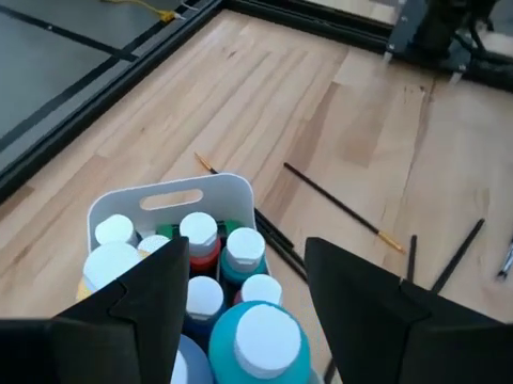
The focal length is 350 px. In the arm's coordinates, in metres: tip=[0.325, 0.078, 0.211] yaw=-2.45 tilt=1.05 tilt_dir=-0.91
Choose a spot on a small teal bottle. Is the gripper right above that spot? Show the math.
Small teal bottle: at (259, 353)
Going straight down, the gripper lands at: (231, 334)
Gap right in the picture: about 0.009 m
Gap up in the picture: about -0.015 m
Picture right, in the arm's axes = (cos(yaw), sin(yaw)) = (cos(-2.45), sin(-2.45)) = (-0.770, -0.638)
Picture up, in the arm's axes = (-sin(yaw), cos(yaw)) = (0.638, -0.770)
Move = gap right * picture right + gap up * picture up = 0.009 * (-0.770, -0.638) + (-0.015) * (0.638, -0.770) = (-0.017, 0.006) m
Target = tip + move = (0.325, 0.078) + (-0.017, 0.006) = (0.308, 0.084) m
Length of the move = sqrt((-0.017)^2 + 0.006^2) = 0.018 m
Lined up (within 0.02 m)? 0.018 < 0.02, so yes
